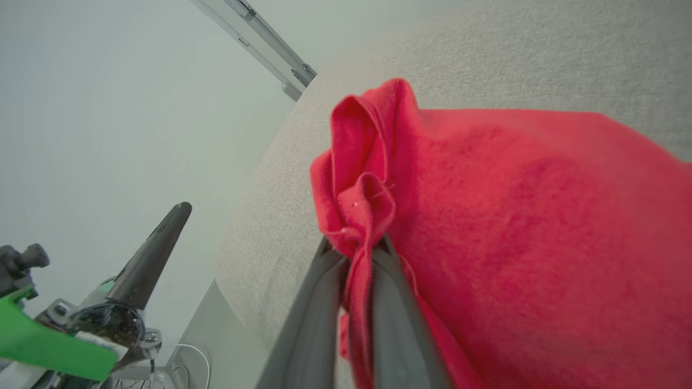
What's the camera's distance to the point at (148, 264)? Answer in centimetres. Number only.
20

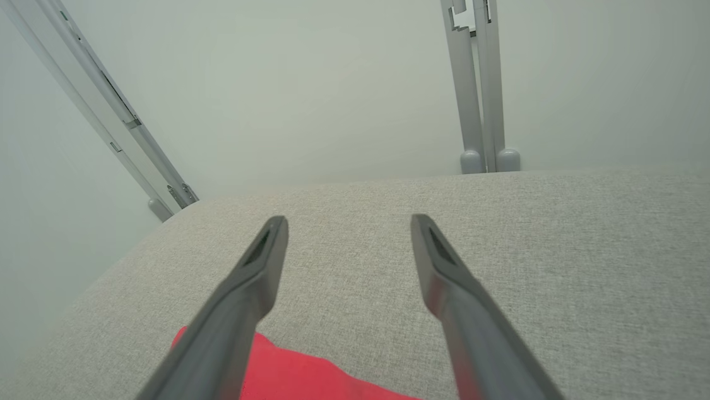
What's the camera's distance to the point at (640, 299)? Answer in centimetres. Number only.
19

